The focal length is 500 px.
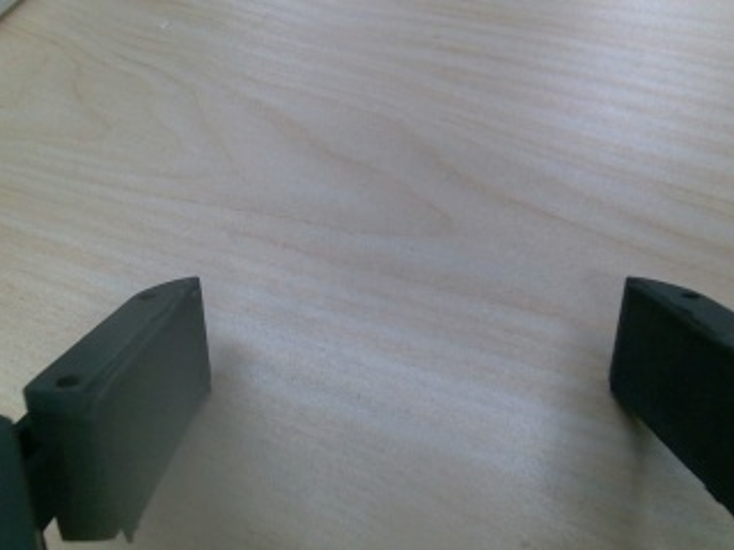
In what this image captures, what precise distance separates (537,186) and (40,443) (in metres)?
0.113

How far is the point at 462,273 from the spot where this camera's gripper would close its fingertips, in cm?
1.5

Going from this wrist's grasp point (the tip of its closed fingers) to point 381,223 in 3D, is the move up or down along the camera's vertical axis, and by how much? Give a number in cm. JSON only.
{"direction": "up", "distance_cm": 1.9}

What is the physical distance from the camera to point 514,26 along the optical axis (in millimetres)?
154

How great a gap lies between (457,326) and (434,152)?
4.9 centimetres

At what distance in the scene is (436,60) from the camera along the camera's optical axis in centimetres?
14.6

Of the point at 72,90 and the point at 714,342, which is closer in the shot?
the point at 714,342

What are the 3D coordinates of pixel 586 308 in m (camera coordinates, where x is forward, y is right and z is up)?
(0.110, 0.048, -0.007)

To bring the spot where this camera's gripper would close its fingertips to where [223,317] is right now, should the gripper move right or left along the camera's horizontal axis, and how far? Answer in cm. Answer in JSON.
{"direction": "left", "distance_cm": 4.0}

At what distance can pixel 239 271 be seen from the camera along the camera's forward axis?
0.114 metres

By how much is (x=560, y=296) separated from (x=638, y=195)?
0.121ft

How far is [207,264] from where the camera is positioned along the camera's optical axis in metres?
0.115

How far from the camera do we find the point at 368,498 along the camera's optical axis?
0.301 ft

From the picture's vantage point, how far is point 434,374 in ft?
0.337

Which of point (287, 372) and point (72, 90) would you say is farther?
point (72, 90)

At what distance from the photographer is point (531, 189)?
125 mm

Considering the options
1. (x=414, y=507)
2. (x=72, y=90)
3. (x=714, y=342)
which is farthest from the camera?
(x=72, y=90)

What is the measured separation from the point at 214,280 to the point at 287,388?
0.031 m

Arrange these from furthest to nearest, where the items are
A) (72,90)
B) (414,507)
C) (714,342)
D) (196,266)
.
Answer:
(72,90), (196,266), (414,507), (714,342)

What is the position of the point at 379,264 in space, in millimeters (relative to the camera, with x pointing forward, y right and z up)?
(115, 3, 2)

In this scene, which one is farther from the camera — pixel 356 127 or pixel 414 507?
pixel 356 127

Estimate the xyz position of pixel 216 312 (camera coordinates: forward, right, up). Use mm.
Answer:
(109, -33, -8)

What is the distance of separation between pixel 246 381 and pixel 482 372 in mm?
49

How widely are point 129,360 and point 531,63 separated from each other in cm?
13.6

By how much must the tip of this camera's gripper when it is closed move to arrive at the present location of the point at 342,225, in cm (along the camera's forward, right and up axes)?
(0.7, -1.4, 1.8)

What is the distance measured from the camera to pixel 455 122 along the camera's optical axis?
0.135 metres

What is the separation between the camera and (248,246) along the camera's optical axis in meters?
0.117
